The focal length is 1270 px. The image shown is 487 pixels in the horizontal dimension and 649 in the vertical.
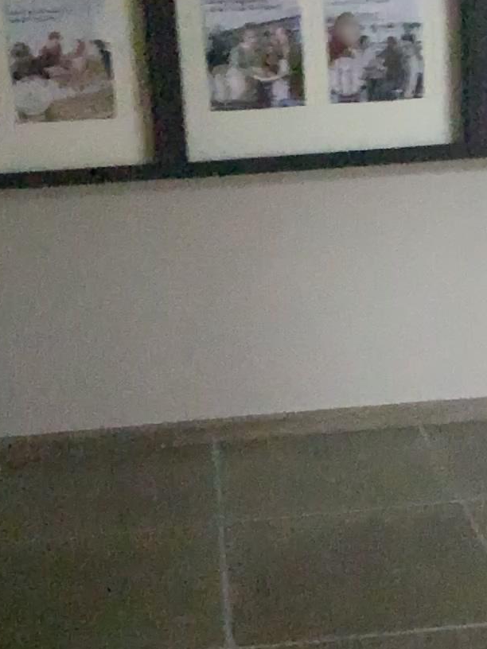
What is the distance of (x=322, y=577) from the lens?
10.3 ft

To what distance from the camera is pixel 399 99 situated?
3.93m

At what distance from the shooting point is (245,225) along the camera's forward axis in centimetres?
402

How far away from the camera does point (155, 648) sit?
112 inches

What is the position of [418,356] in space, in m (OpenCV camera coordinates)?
(0.58, 0.11, 4.15)

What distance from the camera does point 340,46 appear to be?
3875 mm

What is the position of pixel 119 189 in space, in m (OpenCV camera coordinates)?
(-0.38, -0.42, 3.97)

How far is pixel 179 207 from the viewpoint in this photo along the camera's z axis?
3995 millimetres

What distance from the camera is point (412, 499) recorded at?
3.55 meters

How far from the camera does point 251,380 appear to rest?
415 centimetres

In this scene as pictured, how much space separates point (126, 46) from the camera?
383 cm
